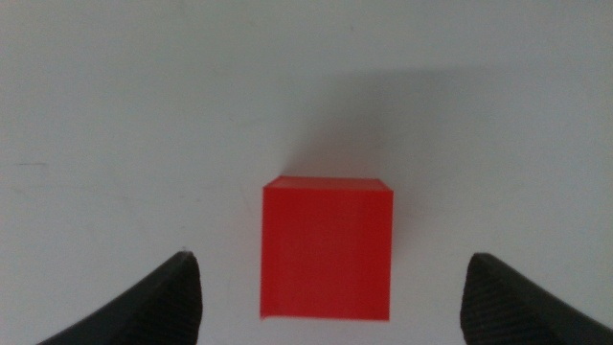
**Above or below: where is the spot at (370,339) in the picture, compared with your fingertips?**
below

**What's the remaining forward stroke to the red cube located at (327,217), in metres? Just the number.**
0.047

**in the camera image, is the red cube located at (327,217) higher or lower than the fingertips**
higher

